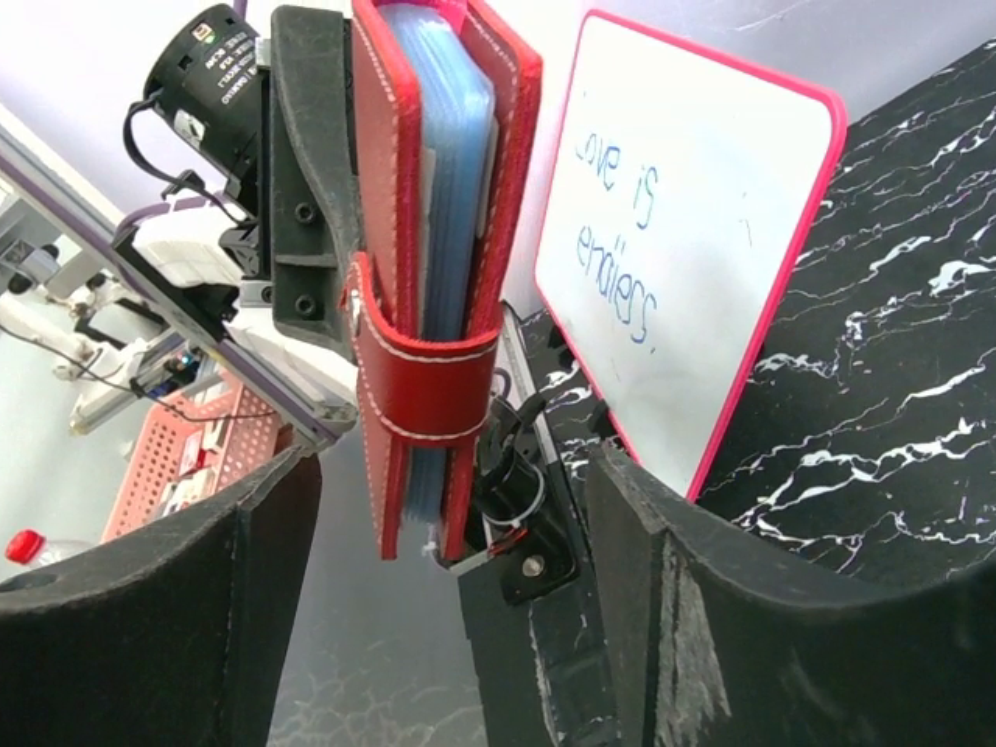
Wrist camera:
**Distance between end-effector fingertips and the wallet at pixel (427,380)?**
1.6 in.

